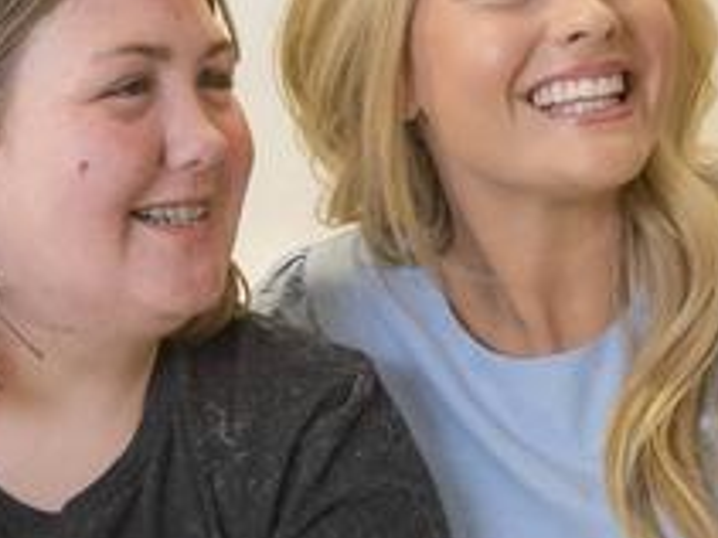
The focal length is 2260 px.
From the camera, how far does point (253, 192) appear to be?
2.27 m

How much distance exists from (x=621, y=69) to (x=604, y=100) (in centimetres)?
2

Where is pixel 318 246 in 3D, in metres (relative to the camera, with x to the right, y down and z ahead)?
(-0.03, -0.02, 1.78)

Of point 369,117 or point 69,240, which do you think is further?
point 369,117

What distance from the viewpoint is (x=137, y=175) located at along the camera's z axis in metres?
1.40

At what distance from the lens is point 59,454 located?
1.47m

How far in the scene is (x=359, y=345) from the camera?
5.42 ft

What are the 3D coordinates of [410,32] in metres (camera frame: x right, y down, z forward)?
(0.04, -0.17, 1.63)

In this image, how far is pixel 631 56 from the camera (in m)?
1.56

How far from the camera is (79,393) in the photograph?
1482mm

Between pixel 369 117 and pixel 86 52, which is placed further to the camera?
pixel 369 117

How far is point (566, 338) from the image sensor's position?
1.61 m

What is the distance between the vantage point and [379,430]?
58.9 inches

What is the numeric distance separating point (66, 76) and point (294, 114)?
398mm

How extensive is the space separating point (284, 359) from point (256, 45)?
0.79 metres

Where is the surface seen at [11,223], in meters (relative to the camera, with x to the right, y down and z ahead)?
(-0.22, -0.03, 1.41)

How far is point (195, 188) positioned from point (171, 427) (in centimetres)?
17

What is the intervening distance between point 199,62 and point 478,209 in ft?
0.98

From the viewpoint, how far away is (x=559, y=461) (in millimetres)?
1550

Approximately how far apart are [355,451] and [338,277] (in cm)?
26
